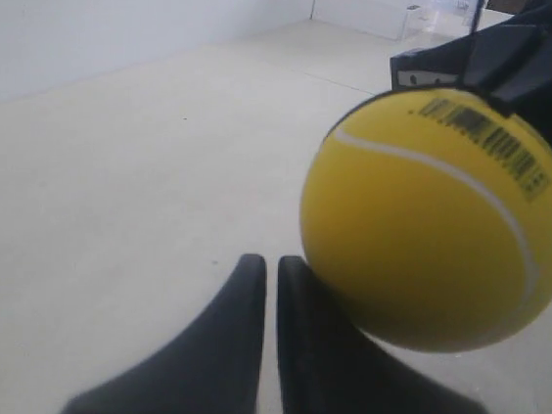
the spot at pixel x=135, y=282 depth from viewpoint (centimeters) ... 35.2
the spot at pixel x=170, y=203 depth from viewpoint (centimeters) ... 43.6
the spot at pixel x=202, y=377 depth from viewpoint (centimeters) ... 6.5
the spot at pixel x=90, y=388 depth from viewpoint (centimeters) ... 28.1
the spot at pixel x=12, y=245 depth from viewpoint (centimeters) ... 36.9
the spot at pixel x=61, y=3 depth from viewpoint (centimeters) ... 55.9
Euclidean distance the spot at pixel x=90, y=388 to the spot at pixel x=202, y=377 (centimeters) ... 25.0
